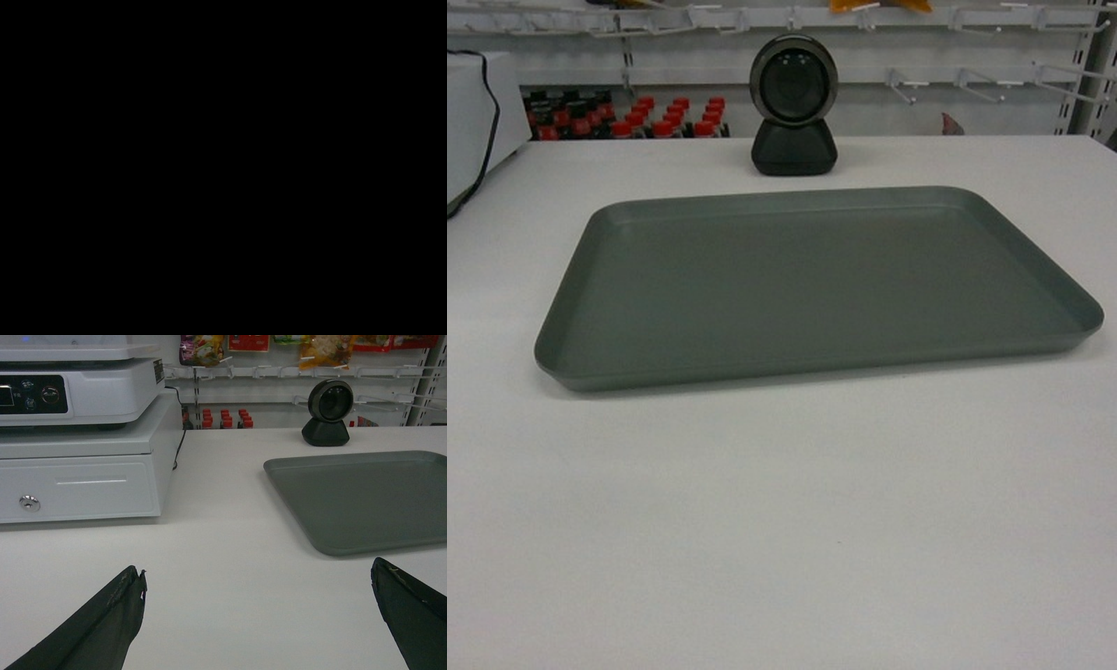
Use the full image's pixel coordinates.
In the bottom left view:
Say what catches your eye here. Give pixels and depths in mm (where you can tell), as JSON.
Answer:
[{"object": "drawer", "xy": [87, 490], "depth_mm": 327}, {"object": "silver tray", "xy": [363, 499]}]

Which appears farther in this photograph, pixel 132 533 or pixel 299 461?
pixel 299 461

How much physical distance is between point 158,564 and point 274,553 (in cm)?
12.6

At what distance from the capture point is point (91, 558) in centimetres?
30.7

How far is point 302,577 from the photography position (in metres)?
0.282

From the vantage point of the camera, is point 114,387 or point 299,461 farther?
point 299,461

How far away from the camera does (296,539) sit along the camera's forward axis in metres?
0.335

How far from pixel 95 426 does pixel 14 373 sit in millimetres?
94

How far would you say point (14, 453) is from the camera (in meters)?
0.299

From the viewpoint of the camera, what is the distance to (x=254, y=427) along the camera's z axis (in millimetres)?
1225

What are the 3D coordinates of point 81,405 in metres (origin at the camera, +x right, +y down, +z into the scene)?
(-0.150, -0.105, 0.287)

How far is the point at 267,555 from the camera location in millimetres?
310

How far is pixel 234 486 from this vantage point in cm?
46.4

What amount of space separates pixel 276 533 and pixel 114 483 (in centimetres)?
20.1

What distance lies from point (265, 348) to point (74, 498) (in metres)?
0.965

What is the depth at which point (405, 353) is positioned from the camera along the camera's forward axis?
42.72 inches

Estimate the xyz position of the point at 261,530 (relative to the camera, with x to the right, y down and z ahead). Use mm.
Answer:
(41, 28, 351)

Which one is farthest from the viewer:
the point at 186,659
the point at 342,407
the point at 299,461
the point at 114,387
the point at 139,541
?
the point at 342,407
